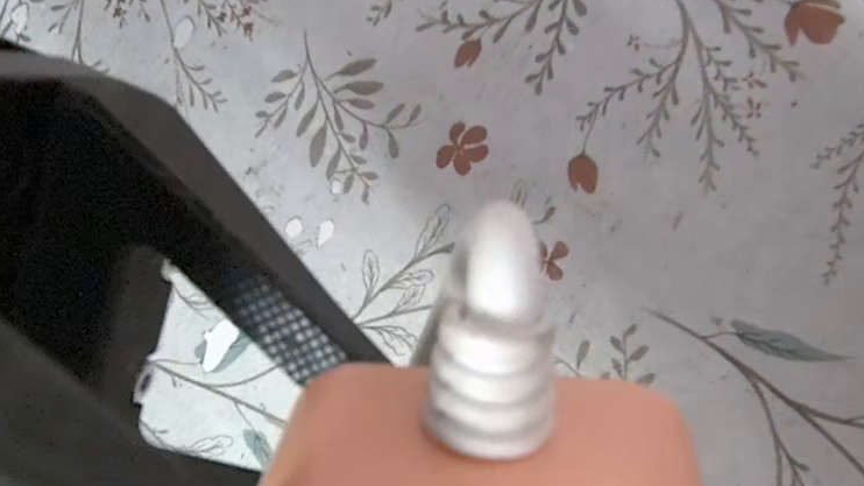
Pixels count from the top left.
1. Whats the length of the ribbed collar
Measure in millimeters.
26 mm
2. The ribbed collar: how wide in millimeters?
11 mm
